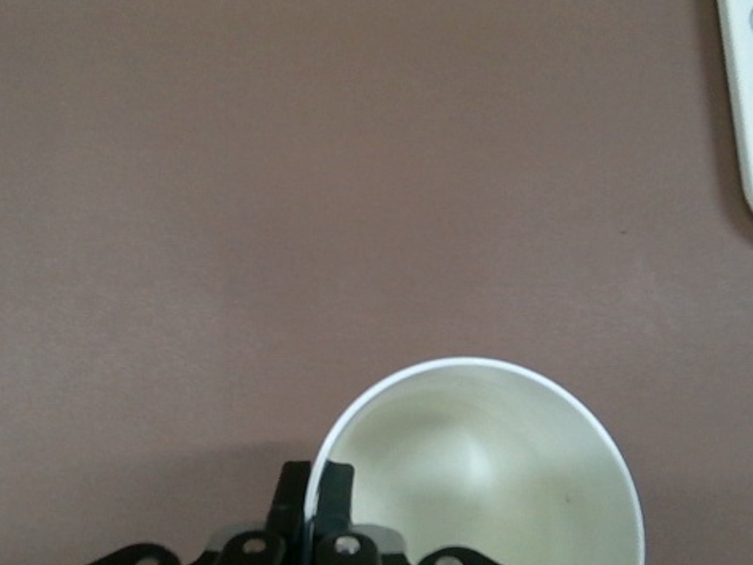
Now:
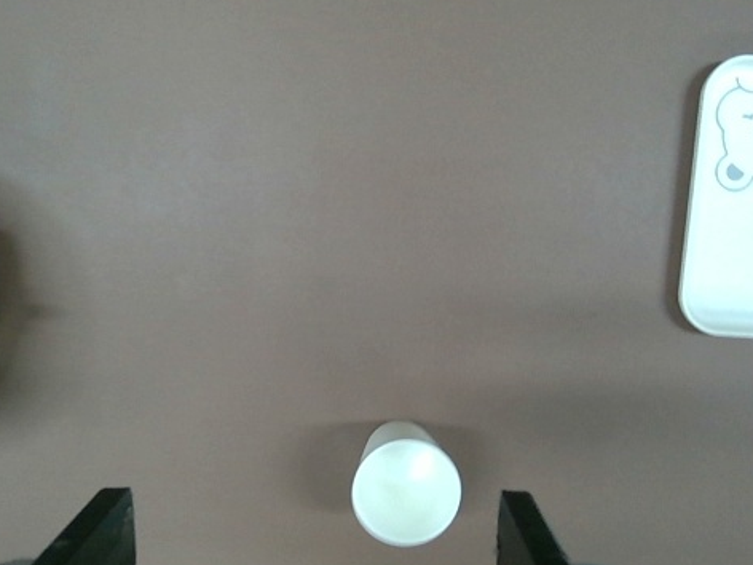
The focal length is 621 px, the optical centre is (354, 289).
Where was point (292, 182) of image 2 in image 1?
[128, 50]
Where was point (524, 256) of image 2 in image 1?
[502, 146]
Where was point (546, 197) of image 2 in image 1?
[522, 62]
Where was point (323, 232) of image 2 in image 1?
[178, 121]
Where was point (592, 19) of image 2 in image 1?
out of view
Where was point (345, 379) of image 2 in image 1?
[221, 362]
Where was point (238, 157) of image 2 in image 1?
[40, 16]
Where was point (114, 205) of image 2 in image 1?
out of view
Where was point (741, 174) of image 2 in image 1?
out of view
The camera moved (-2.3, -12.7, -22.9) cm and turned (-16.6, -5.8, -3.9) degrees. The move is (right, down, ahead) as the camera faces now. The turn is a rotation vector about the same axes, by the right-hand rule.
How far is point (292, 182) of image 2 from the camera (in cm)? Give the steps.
Match in image 1: (128, 50)
Lens distortion: small
Without the rotation = (128, 50) rotated by (16.6, 5.8, 3.9) degrees = (190, -193)
Parallax in y = -193 - 182 = -375 px
Pixels from centre = -193 - 289 = -482 px
Depth = (focal length * move down - pixels from centre * move ahead) / parallax = (621 * (-12.7) - (-482) * (-22.9)) / (-375) = (-7886.7 - 11037.8) / (-375) = -18924.5 / (-375) = 50.5 cm
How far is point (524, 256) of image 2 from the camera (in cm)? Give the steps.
Match in image 1: (502, 146)
Lens distortion: small
Without the rotation = (502, 146) rotated by (16.6, 5.8, 3.9) degrees = (611, -57)
Parallax in y = -57 - 256 = -313 px
Pixels from centre = -57 - 289 = -346 px
Depth = (focal length * move down - pixels from centre * move ahead) / parallax = (621 * (-12.7) - (-346) * (-22.9)) / (-313) = (-7886.7 - 7923.4) / (-313) = -15810.1 / (-313) = 50.5 cm
